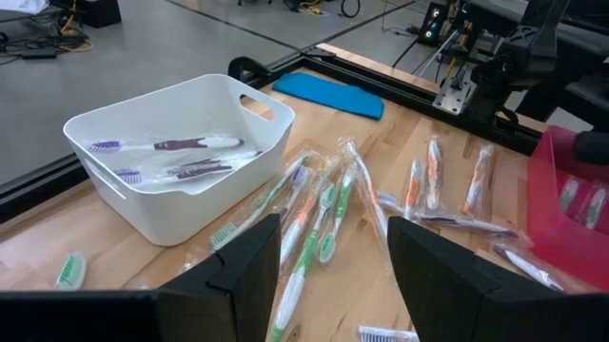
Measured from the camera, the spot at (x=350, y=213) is 0.36 metres away.
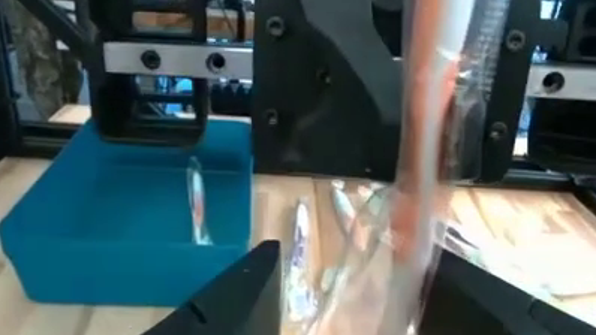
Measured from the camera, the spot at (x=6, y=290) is 0.39 metres away.
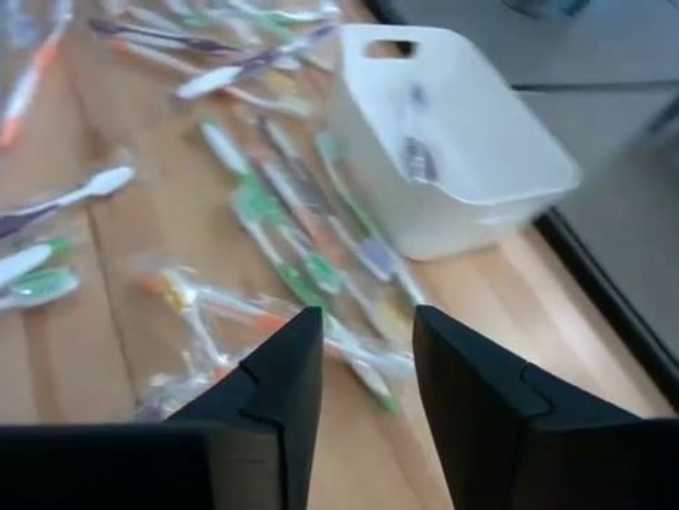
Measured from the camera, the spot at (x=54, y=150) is 0.31 metres away.
